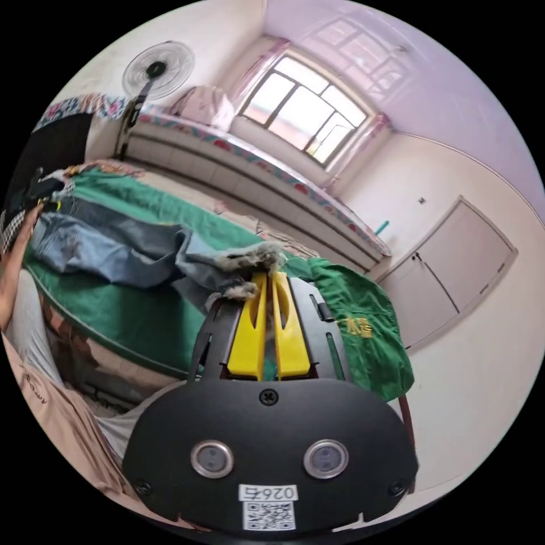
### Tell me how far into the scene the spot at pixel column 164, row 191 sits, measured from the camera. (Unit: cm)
Looks like 96.9 centimeters.

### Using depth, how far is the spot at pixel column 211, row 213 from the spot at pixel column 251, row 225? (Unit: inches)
Close to 14.4 inches.

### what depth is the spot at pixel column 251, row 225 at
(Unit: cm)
The camera is 132.2 centimeters from the spot at pixel column 251, row 225.

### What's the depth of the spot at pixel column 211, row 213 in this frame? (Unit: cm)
Somewhere near 106.9 centimeters.

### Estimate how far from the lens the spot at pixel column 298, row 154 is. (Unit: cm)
Looks like 349.1 centimeters.

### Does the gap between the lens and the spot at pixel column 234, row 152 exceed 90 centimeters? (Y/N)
Y

